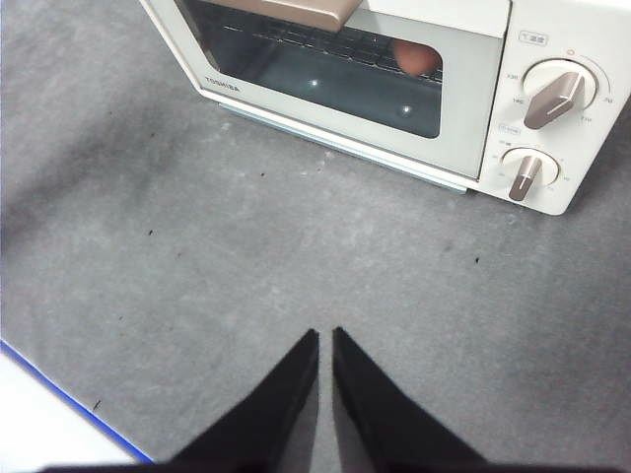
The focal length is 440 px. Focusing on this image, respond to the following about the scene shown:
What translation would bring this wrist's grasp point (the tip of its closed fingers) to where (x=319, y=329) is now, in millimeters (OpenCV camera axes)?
(-4, 47, 237)

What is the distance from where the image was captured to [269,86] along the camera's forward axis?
1.343 ft

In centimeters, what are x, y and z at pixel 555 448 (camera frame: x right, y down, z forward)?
(15.3, 14.1, 29.4)

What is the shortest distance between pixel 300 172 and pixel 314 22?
19.4 centimetres

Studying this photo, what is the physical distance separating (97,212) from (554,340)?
1.429 feet

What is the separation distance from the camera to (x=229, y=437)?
7.2 centimetres

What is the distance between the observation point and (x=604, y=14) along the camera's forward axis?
7.57 inches

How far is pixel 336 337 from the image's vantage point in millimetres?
111

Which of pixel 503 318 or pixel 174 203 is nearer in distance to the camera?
pixel 503 318

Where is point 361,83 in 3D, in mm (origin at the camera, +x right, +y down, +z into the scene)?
(37, -150, 438)

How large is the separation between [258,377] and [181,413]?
0.219 feet

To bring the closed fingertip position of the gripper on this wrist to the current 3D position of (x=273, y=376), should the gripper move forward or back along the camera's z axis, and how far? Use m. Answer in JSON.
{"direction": "back", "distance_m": 0.031}

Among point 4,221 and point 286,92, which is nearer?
point 286,92

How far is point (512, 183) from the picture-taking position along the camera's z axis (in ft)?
1.060

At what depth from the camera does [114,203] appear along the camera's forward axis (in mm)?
462

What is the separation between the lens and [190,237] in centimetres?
42.5

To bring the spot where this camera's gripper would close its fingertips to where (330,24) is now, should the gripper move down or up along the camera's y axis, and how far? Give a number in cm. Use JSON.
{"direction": "up", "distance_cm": 14.5}

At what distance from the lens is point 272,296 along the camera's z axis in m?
0.382

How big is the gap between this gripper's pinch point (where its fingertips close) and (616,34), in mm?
190

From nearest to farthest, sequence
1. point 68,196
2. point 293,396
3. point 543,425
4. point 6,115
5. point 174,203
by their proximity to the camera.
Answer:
point 293,396
point 543,425
point 174,203
point 68,196
point 6,115

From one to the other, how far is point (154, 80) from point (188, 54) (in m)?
0.136

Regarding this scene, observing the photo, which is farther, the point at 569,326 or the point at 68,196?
the point at 68,196

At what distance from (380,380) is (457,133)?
259mm

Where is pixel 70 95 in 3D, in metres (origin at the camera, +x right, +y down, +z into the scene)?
(-0.313, -0.174, 0.553)

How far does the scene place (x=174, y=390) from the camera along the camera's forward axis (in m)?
0.363

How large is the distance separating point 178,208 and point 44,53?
0.357 metres

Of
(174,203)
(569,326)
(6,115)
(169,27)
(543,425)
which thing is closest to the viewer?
(543,425)
